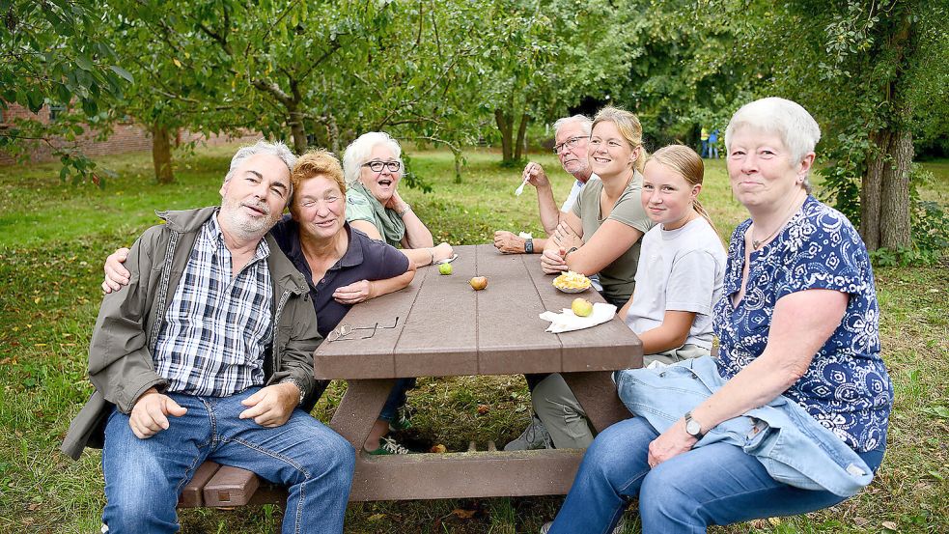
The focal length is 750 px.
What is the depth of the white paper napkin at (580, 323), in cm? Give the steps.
Opposite edges: (541, 319), (615, 307)
Actual span: about 24.6 cm
Apparent span = sqrt((615 - 541)^2 + (319 - 307)^2) = 75 px
Depth = focal length * actual span / apparent span = 750 * 24.6 / 75 = 246.0 cm
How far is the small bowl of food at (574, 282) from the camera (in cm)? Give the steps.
Opposite edges: (552, 282), (592, 282)
Actual span: about 15.9 cm
Apparent span = 592 - 552 = 40 px
Depth = focal length * actual span / apparent span = 750 * 15.9 / 40 = 298.1 cm
